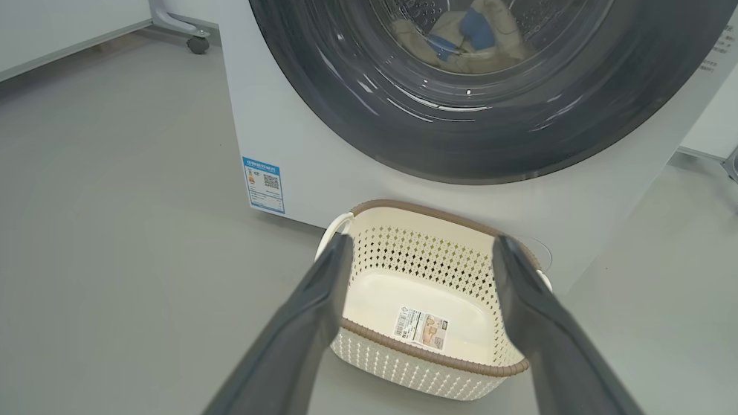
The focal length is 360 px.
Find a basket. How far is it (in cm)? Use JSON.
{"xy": [413, 352], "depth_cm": 37.4}
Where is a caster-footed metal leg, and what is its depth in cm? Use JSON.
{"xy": [734, 165], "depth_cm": 104.3}
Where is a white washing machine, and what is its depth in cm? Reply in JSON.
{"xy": [463, 113], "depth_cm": 43.1}
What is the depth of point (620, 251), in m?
0.766
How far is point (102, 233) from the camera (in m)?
0.578
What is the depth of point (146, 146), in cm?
76.0
